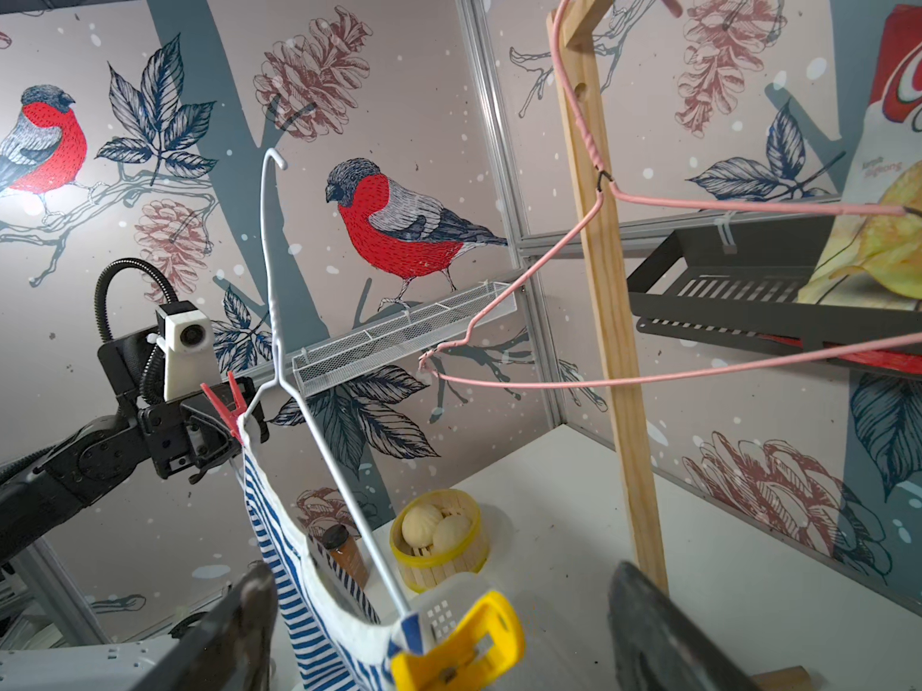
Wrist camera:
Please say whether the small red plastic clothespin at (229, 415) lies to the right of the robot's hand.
no
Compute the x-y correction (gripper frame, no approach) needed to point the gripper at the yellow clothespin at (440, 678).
left by 0.0 centimeters / down by 0.8 centimeters
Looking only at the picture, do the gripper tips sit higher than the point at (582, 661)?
yes
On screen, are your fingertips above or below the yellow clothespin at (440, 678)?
above
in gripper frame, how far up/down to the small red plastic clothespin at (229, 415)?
down by 9.6 centimeters
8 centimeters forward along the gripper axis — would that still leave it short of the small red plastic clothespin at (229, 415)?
yes
